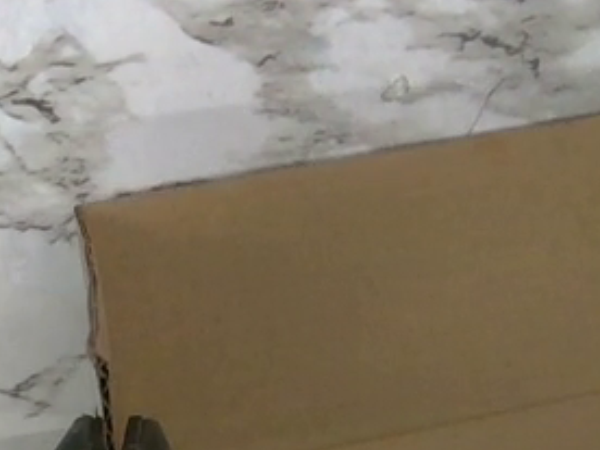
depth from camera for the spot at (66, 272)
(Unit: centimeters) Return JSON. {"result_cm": 19.8}
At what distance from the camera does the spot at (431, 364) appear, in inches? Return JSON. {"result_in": 8.4}
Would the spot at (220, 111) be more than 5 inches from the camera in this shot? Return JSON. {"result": true}
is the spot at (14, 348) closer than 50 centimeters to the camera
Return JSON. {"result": true}
